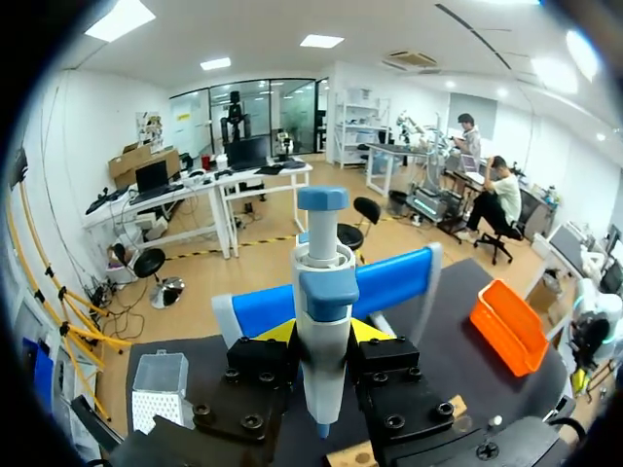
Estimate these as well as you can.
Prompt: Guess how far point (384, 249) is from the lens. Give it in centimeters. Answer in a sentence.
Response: The camera is separated from point (384, 249) by 197.8 cm.

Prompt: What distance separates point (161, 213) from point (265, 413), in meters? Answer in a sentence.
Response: The real-world distance between point (161, 213) and point (265, 413) is approximately 3.226 m.

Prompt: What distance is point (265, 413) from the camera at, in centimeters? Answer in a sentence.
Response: The depth of point (265, 413) is 4.9 cm.

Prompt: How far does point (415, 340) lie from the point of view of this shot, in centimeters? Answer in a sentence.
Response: The z-distance from the camera to point (415, 340) is 32.6 cm.

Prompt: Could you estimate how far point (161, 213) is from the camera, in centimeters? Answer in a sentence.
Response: Point (161, 213) lies at roughly 227.9 cm from the camera.

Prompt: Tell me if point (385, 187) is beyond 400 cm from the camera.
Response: No

